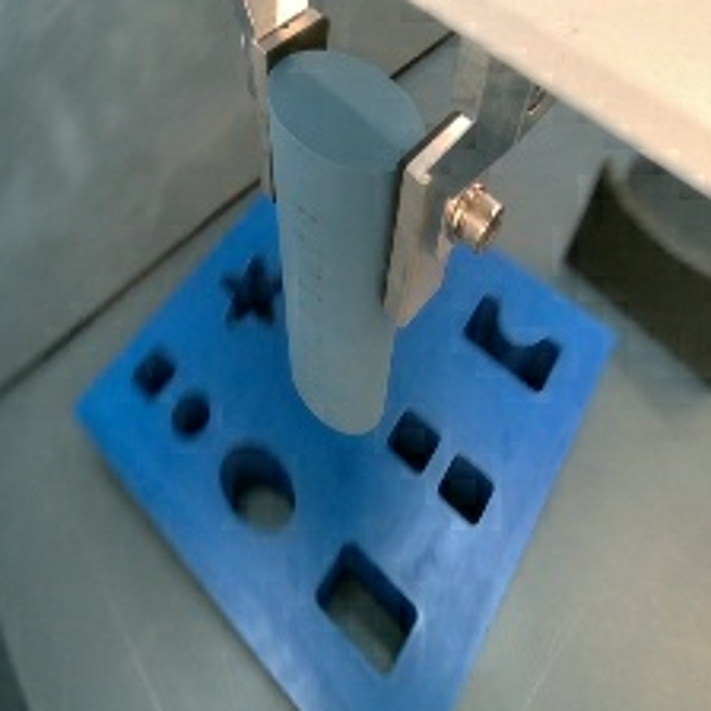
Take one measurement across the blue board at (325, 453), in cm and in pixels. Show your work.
True size ≈ 24.1 cm
Edge pixels: (114, 359), (526, 544)
Size in pixels = √((526 − 114)² + (544 − 359)²) = 452 px
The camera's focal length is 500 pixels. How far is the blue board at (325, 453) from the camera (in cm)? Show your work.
Distance from the camera = focal length × true size / size in pixels = 500 × 24.1 / 452 = 26.7 cm
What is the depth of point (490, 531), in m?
0.246
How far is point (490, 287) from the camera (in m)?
0.311
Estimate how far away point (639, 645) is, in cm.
26.5
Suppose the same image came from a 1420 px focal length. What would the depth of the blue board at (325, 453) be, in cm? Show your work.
Distance from the camera = focal length × true size / size in pixels = 1420 × 24.1 / 452 = 75.7 cm
